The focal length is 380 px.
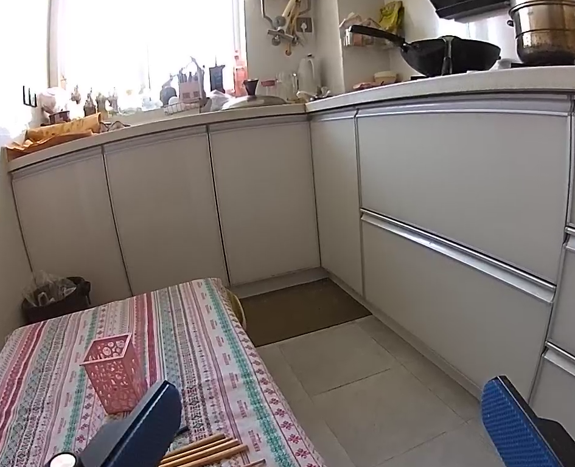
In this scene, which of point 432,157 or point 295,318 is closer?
point 432,157

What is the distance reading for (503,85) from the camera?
21.33 inches

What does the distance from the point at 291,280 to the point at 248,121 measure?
0.694m

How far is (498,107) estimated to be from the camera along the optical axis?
0.588m

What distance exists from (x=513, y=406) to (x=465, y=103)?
730 millimetres

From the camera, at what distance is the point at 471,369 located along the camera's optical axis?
771 mm

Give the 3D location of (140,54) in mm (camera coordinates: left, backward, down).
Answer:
(830, -1797, -1004)

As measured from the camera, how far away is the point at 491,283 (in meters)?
0.679

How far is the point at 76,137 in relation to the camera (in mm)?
1204

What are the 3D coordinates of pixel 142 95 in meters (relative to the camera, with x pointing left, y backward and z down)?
(0.788, -1.812, -0.753)

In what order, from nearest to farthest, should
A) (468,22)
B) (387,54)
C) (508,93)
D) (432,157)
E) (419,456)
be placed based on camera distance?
1. (508,93)
2. (419,456)
3. (432,157)
4. (468,22)
5. (387,54)

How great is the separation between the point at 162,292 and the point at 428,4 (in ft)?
5.185

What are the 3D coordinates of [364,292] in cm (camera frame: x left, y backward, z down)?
(-26.6, -127.5, 20.3)

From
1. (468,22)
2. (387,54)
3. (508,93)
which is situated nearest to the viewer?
(508,93)

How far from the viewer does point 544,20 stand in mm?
603

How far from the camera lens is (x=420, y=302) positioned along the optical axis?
0.954 metres

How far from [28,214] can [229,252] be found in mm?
845

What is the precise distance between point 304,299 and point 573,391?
1121 millimetres

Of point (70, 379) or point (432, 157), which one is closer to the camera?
point (70, 379)

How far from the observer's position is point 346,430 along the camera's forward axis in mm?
804

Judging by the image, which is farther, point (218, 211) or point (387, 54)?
point (387, 54)

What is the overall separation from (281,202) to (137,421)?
1.443 metres

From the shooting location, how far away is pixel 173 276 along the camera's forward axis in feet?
4.727
